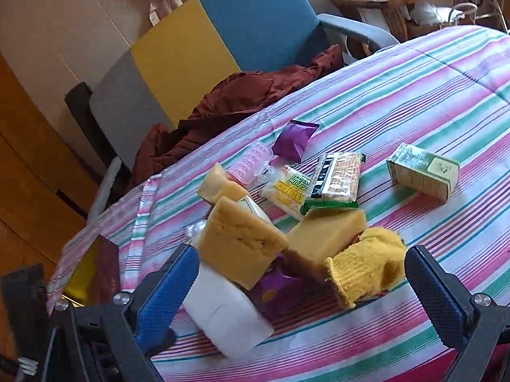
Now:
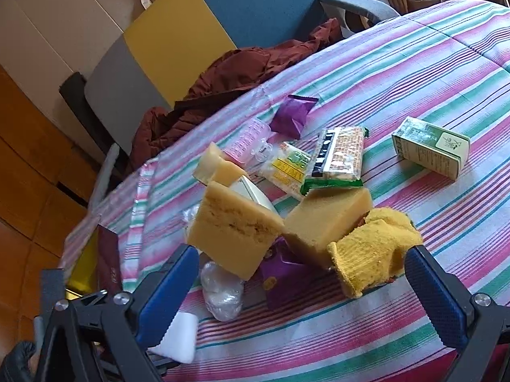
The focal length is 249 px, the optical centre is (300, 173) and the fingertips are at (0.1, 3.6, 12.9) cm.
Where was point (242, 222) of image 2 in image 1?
[250, 236]
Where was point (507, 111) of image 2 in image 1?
[497, 136]
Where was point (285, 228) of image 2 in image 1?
[289, 243]
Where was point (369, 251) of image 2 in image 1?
[362, 265]
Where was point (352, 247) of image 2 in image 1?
[347, 261]
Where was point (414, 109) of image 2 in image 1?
[408, 136]
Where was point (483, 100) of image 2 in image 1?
[475, 126]
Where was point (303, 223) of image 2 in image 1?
[302, 240]
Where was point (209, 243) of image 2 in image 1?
[217, 255]
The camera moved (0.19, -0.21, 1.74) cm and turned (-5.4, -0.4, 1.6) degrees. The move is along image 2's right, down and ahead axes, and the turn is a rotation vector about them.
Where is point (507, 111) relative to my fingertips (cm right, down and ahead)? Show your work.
In image 1: (497, 136)
Lens distortion: too large to triangulate
Depth: about 20.3 cm
Right of the camera: about 23.6 cm
Down from the camera: about -7.1 cm
From the fingertips = (right, down, depth) - fingertips = (23.6, -7.1, 20.3) - (0.1, 3.6, 12.9) = (23.5, -10.7, 7.4) cm
Between the fingers? no
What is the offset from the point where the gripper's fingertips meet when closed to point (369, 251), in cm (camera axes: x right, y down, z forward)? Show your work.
In image 1: (362, 265)
Lens distortion: too large to triangulate
Depth: about 13.9 cm
Right of the camera: about 4.1 cm
Down from the camera: about 4.6 cm
From the fingertips = (right, down, depth) - fingertips = (4.1, 4.6, 13.9) - (0.1, 3.6, 12.9) = (4.0, 1.0, 1.0) cm
Between the fingers? maybe
